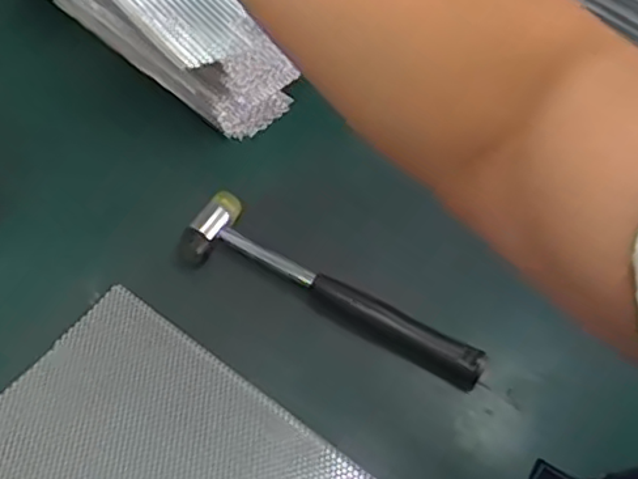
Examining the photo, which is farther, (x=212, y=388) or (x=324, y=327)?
(x=324, y=327)

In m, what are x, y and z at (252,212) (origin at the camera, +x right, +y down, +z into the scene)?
(-0.051, -0.021, 0.580)

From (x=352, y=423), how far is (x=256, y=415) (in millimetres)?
103

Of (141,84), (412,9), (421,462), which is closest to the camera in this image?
(412,9)

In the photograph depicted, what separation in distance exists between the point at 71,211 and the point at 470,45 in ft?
1.246

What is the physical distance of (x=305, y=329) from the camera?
0.563 meters

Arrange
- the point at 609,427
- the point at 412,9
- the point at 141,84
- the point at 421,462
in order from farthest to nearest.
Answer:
1. the point at 141,84
2. the point at 421,462
3. the point at 609,427
4. the point at 412,9

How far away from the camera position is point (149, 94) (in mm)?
657

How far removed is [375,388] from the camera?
0.561 metres

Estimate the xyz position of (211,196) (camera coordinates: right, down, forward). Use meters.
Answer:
(-0.083, -0.033, 0.576)

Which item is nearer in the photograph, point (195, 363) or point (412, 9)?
point (412, 9)

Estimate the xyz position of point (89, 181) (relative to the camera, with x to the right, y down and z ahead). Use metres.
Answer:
(-0.187, -0.047, 0.608)

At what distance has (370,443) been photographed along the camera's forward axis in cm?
56.4

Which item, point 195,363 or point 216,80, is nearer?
point 195,363

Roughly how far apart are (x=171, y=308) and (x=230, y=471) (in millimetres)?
146

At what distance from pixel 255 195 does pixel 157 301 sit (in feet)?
0.362

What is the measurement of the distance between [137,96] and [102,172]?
8.6 cm

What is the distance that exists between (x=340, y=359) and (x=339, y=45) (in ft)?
0.936

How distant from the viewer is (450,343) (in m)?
0.522

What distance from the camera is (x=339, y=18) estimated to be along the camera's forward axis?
13.02 inches

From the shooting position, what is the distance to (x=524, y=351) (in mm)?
530

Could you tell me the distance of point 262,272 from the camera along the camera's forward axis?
1.831ft

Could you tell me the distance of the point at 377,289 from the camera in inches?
22.32
